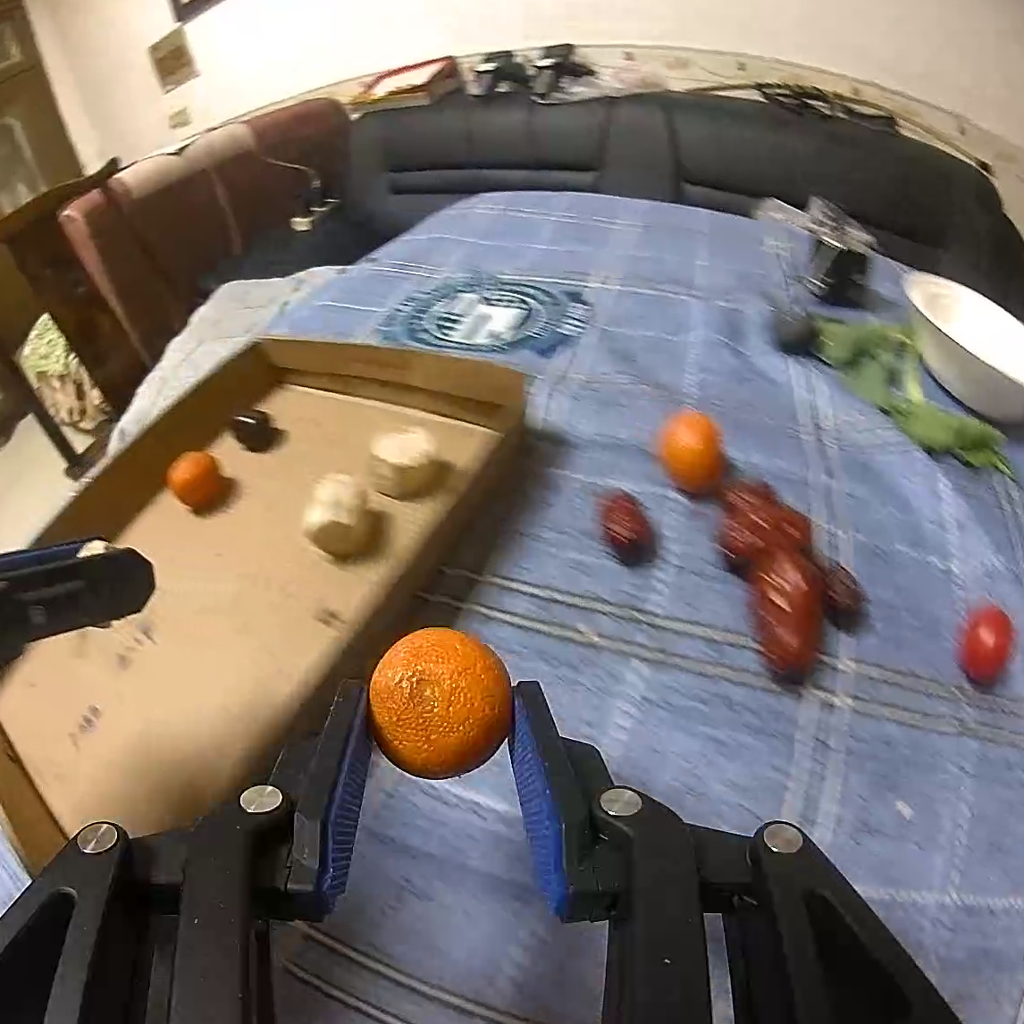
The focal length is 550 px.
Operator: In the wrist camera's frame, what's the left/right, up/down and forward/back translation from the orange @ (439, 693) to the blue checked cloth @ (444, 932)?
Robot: 0.2 centimeters to the right, 8.9 centimeters down, 3.5 centimeters forward
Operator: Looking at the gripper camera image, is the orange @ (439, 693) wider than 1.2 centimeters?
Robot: Yep
